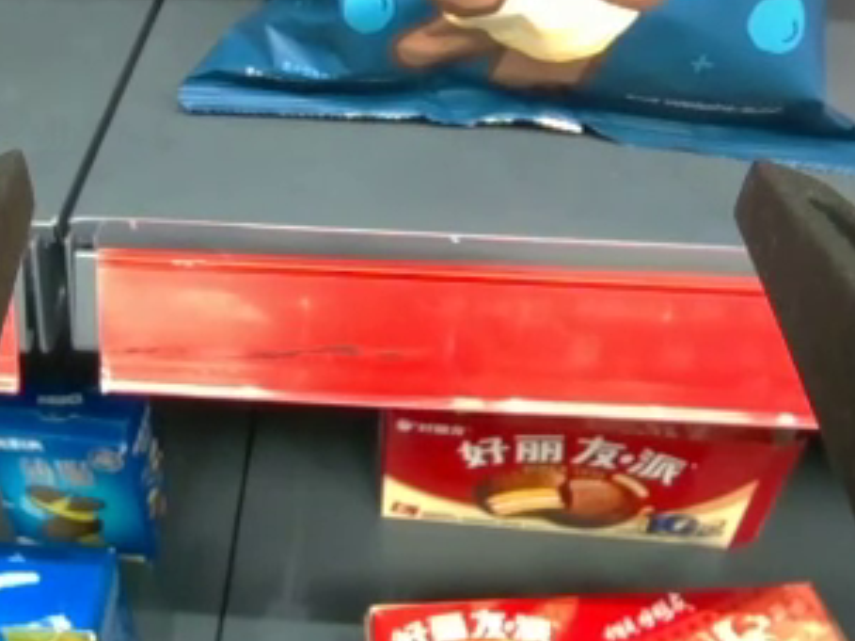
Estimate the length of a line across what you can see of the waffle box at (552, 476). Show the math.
True size ~ 25.2 cm
Edge pixels: (385, 468), (779, 489)
Apparent size = sqrt((779 - 385)**2 + (489 - 468)**2) = 395 px
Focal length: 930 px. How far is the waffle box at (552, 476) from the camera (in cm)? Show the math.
Depth = focal length * true size / apparent size = 930 * 25.2 / 395 = 59.3 cm
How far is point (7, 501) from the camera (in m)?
0.571
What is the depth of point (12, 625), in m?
0.429
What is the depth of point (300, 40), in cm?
28.2
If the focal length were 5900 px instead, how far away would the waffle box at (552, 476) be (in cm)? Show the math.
Depth = focal length * true size / apparent size = 5900 * 25.2 / 395 = 376.4 cm
